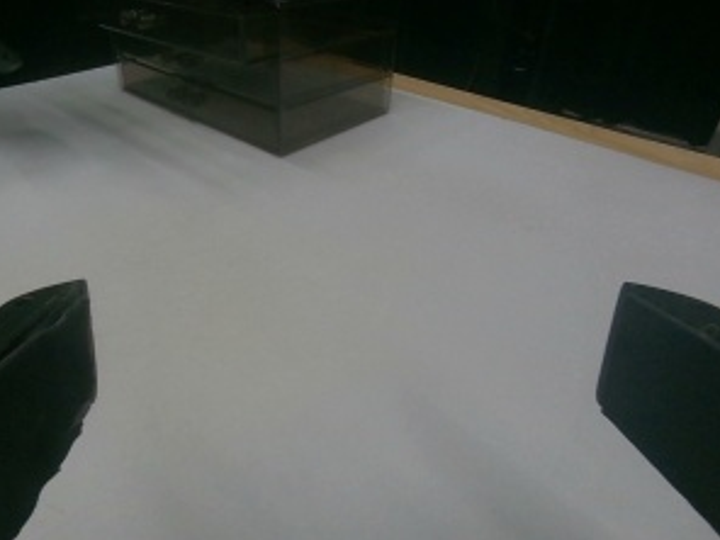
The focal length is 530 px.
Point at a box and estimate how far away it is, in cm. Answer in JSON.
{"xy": [261, 62], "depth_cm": 36.1}
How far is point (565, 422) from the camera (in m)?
0.199
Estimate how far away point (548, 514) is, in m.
0.170
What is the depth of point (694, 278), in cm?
26.9
